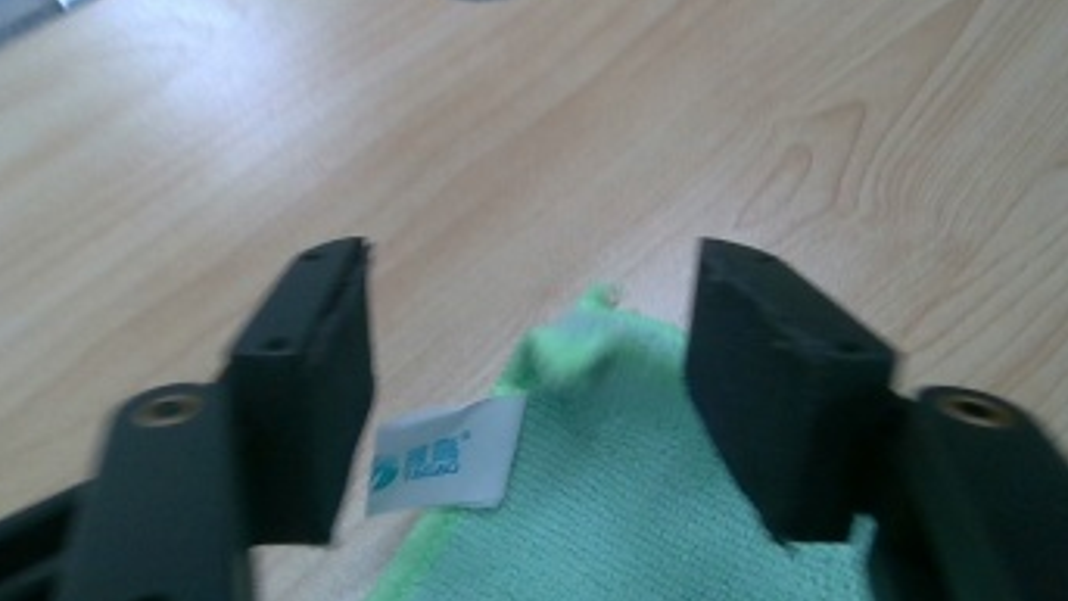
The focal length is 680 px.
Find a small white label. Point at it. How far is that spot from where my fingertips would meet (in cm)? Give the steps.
Where the fingertips would meet: pixel (550, 340), depth ≈ 11.2 cm
Small white label: pixel (446, 449), depth ≈ 15.1 cm
Forward = object depth - fingertip depth = 15.1 - 11.2 = 3.9 cm
Right of the fingertips ≈ -1.9 cm
Down from the fingertips ≈ 2.7 cm
Total distance = sqrt(forward^2 + right^2 + down^2) = sqrt(3.9^2 + (-1.9)^2 + 2.7^2) = 5.1 cm
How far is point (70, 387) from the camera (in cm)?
16.6
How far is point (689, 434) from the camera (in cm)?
14.8
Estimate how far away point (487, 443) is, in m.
0.15
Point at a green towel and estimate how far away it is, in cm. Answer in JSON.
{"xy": [618, 574], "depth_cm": 13.7}
